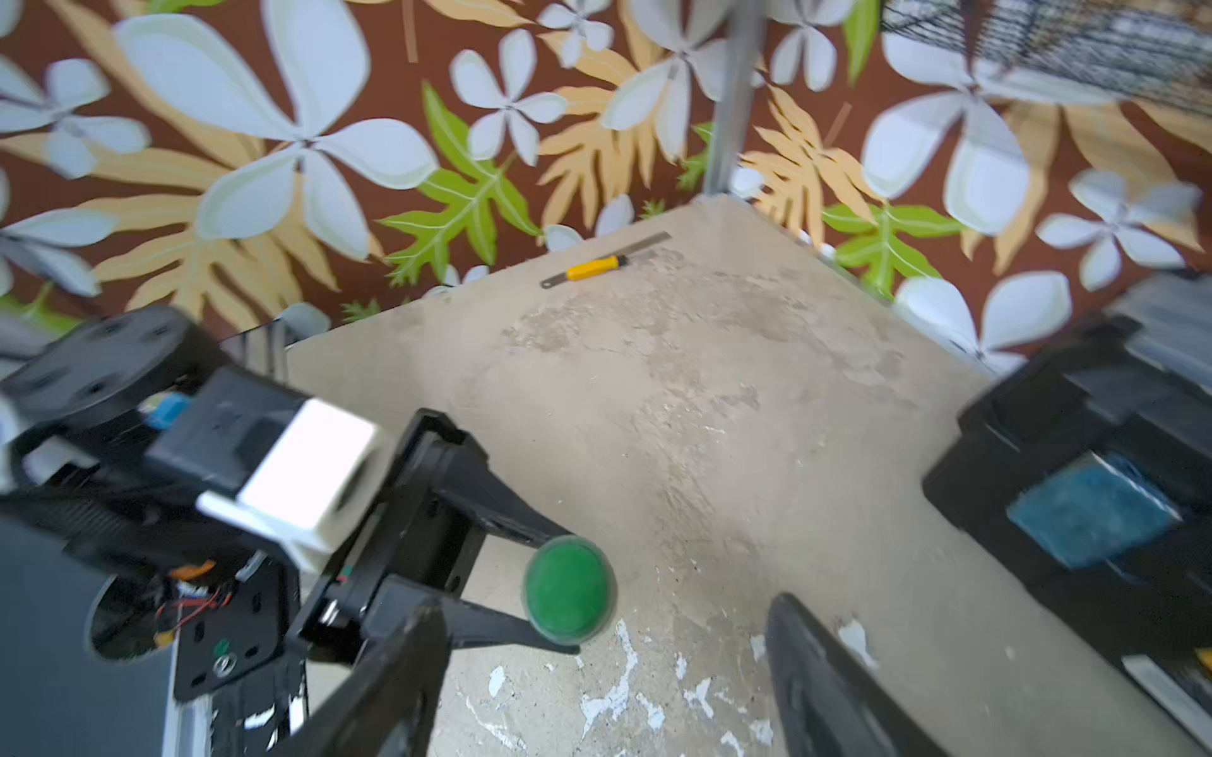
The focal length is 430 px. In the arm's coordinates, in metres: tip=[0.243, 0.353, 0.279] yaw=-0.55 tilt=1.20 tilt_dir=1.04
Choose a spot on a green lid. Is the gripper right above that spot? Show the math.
Green lid: pixel (570, 576)
Where the gripper would land: (616, 736)
Gap right in the image ≈ -0.015 m
Gap up in the image ≈ 0.026 m
Image right, in the arm's axes = (cos(yaw), sin(yaw)) = (cos(-0.55), sin(-0.55)) = (0.853, -0.523)
Image up, in the arm's axes = (-sin(yaw), cos(yaw)) = (0.523, 0.853)
Move = gap right × image right + gap up × image up = -0.015 × (0.853, -0.523) + 0.026 × (0.523, 0.853) = (0.001, 0.030) m
Goal = tip + move = (0.243, 0.353) + (0.001, 0.030) = (0.244, 0.383) m
Distance to move = √(0.001² + 0.030²) = 0.030 m
Lined up (within 0.02 m)? 0.030 ≥ 0.02, so no
